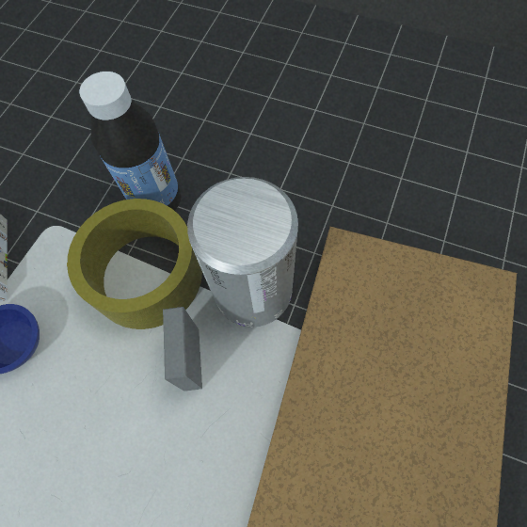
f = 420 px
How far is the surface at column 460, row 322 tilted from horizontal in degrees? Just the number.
0
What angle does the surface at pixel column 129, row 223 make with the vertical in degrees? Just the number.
0
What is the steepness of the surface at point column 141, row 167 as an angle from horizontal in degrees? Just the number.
90
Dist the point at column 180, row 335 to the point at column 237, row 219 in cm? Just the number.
9
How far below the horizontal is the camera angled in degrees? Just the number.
66
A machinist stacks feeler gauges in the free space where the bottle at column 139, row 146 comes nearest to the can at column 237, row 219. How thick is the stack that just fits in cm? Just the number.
8
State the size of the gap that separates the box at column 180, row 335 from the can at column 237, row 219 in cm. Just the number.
2
